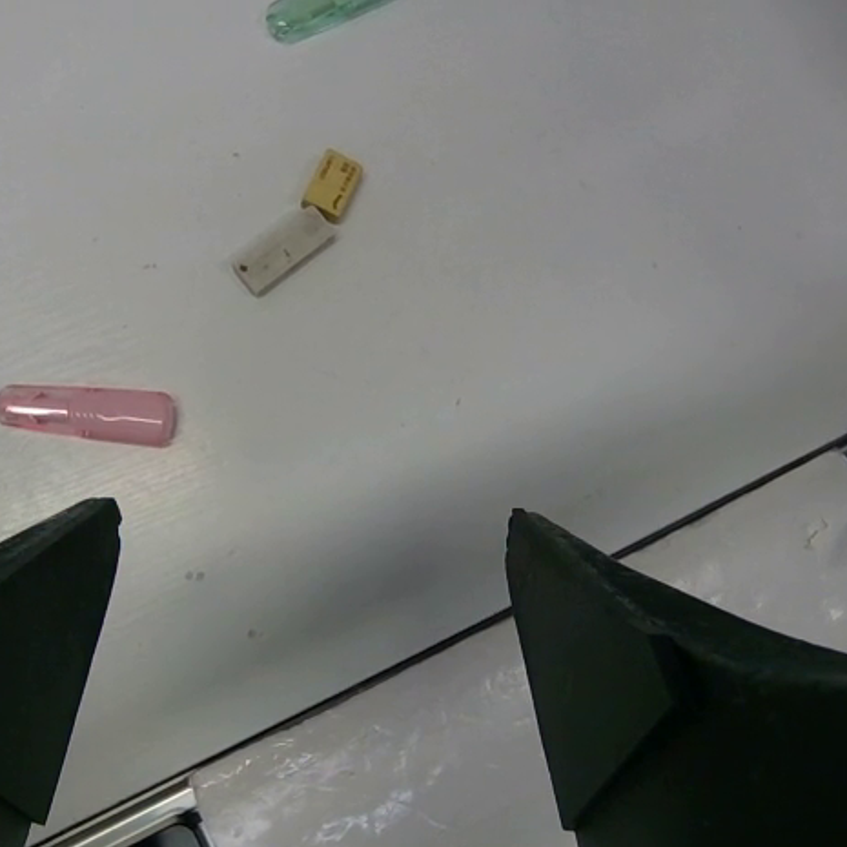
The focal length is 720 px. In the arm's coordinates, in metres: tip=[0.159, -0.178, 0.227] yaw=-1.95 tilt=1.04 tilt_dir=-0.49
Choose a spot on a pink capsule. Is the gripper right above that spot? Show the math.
Pink capsule: pixel (88, 412)
Where the gripper would land: (250, 535)
Error right in the picture ≈ -0.080 m
Error up in the picture ≈ 0.057 m
Picture right, in the arm's axes = (cos(yaw), sin(yaw)) = (cos(-1.95), sin(-1.95)) = (-0.370, -0.929)
Picture up, in the arm's axes = (-sin(yaw), cos(yaw)) = (0.929, -0.370)
Move = error right × picture right + error up × picture up = -0.080 × (-0.370, -0.929) + 0.057 × (0.929, -0.370) = (0.083, 0.053) m
Target = tip + move = (0.159, -0.178) + (0.083, 0.053) = (0.242, -0.125) m
Length of the move = √(0.083² + 0.053²) = 0.098 m
Lined up (within 0.02 m)? 0.098 ≥ 0.02, so no
